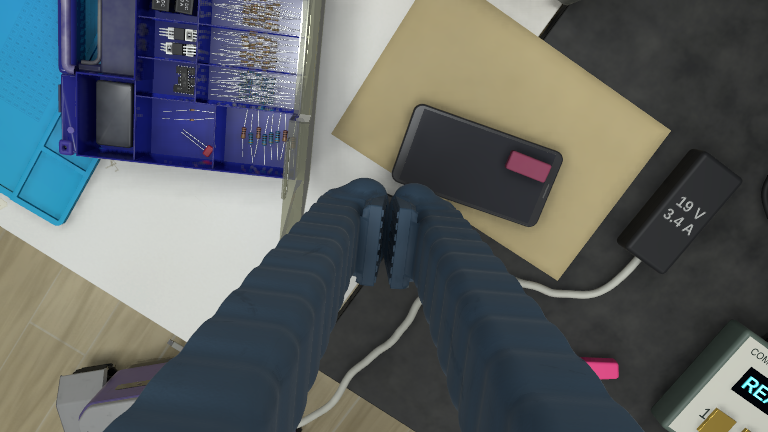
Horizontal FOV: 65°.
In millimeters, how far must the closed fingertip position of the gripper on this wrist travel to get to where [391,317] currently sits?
331

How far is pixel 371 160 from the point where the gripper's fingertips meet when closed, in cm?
28.6

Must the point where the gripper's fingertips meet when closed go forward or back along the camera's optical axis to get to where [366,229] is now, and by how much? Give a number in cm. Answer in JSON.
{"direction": "back", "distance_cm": 3.5}

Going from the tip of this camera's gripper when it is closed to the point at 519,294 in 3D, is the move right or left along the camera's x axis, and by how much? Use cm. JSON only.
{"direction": "right", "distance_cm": 3.8}

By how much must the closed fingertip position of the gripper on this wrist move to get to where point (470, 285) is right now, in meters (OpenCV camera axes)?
(0.024, 0.013, -0.125)

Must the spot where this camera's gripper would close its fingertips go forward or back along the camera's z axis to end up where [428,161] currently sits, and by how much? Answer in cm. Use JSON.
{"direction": "forward", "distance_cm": 26.6}

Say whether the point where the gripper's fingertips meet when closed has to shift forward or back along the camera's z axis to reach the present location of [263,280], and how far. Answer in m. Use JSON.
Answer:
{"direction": "back", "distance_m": 0.142}

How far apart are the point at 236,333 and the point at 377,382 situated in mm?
532

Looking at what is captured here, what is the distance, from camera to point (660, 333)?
2.042 feet

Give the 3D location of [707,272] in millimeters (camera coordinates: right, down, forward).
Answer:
(326, 57, 607)

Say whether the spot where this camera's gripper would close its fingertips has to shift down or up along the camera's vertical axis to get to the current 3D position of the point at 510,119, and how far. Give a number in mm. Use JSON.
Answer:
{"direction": "up", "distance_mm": 98}

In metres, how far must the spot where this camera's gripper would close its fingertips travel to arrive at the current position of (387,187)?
0.288

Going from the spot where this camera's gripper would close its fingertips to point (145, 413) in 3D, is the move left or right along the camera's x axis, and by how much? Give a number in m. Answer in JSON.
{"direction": "left", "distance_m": 0.039}

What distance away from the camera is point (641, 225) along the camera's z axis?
0.570 meters

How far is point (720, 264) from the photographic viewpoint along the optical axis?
0.605 m

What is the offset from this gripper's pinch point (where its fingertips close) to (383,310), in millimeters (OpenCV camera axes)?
(-2, 90, 314)

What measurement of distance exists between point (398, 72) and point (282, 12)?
11.8 cm

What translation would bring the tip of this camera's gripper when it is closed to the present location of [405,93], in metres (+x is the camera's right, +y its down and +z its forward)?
(0.019, -0.122, 0.260)

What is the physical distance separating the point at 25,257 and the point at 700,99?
1408mm

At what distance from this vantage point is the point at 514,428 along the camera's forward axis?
0.364 feet
